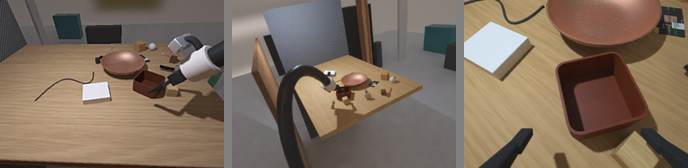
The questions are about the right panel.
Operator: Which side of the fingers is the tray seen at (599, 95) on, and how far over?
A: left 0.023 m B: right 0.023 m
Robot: B
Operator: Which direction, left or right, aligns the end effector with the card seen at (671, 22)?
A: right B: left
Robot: A
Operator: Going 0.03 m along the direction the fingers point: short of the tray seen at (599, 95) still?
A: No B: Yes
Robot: B
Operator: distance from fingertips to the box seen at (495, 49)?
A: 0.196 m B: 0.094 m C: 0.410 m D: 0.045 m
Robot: A
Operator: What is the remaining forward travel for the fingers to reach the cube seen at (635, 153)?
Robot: 0.006 m
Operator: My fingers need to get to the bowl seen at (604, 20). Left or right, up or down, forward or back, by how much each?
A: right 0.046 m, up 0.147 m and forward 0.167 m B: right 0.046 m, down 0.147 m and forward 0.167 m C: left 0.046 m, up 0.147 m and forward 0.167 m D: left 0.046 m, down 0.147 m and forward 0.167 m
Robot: A
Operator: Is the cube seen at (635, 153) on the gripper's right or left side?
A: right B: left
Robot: A
